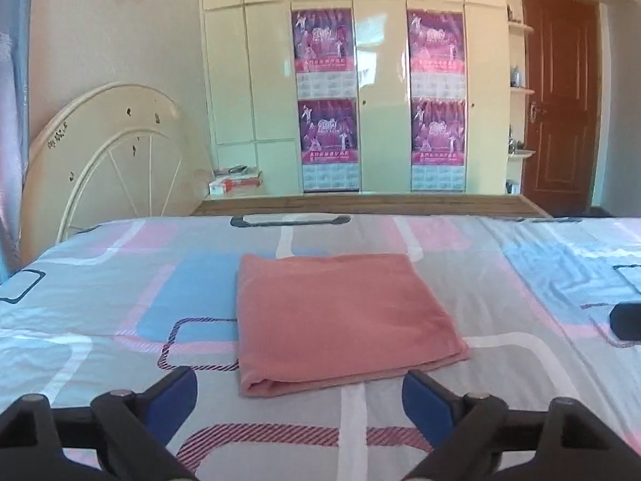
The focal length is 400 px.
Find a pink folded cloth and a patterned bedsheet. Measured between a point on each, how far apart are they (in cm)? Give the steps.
Pink folded cloth: pixel (338, 320), depth ≈ 46.1 cm
Patterned bedsheet: pixel (40, 323), depth ≈ 48.6 cm
Offset in the image plane ≈ 41.8 cm
Depth offset = 48.6 - 46.1 = 2.5 cm
Straight-line distance = sqrt(offset in the image plane^2 + depth offset^2) = sqrt(41.8^2 + 2.5^2) = 41.9 cm
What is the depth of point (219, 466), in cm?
30.5
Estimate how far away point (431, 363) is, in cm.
39.6
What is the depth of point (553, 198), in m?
2.96
